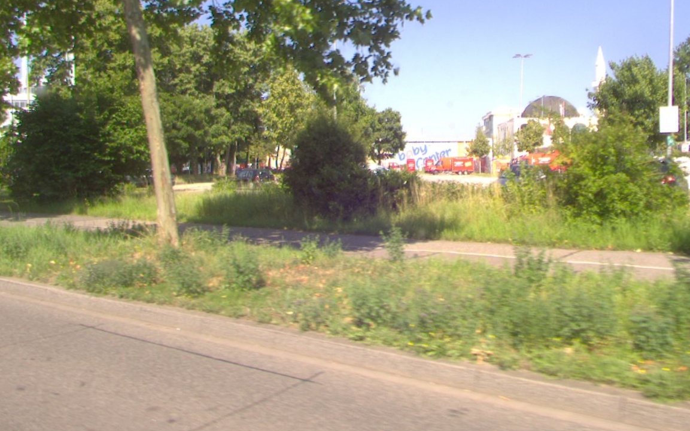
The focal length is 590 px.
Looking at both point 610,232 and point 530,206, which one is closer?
point 610,232

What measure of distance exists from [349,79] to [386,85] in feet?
4.75

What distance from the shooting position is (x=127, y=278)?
7444mm

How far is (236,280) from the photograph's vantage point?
7250 millimetres

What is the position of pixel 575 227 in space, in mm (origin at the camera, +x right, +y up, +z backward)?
(4838, -249, -11978)

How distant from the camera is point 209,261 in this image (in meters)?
9.06

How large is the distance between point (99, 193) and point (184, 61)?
4562cm

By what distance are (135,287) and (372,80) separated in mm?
5376

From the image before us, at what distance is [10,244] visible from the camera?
9.63 m

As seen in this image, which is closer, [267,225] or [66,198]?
[267,225]

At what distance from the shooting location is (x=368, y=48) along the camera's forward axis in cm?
1063

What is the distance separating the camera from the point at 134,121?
26.0m

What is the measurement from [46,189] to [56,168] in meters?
0.97

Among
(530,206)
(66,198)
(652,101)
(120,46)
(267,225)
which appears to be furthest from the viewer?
(120,46)

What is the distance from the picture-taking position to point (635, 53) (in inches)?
1174

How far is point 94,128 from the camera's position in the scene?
25.3 meters

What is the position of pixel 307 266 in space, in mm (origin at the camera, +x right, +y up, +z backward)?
(-528, -710, -8694)

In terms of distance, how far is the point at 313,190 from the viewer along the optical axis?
18362 millimetres

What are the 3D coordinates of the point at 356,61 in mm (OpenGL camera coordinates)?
(217, 2607, -10215)

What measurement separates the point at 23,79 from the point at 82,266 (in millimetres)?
4380

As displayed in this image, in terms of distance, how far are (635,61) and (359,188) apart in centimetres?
2178

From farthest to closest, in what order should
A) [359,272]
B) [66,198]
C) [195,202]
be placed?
[66,198] → [195,202] → [359,272]
